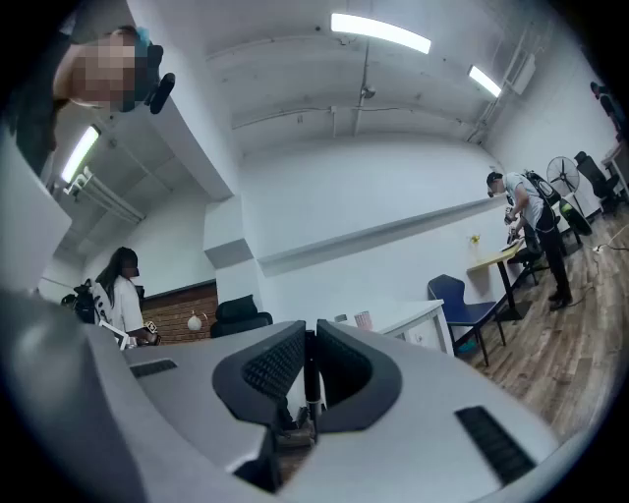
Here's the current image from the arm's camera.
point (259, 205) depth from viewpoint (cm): 152.1
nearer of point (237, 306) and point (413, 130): point (237, 306)
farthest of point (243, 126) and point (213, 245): point (243, 126)
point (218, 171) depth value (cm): 111.3
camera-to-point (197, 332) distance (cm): 117.3
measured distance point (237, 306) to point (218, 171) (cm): 117.3
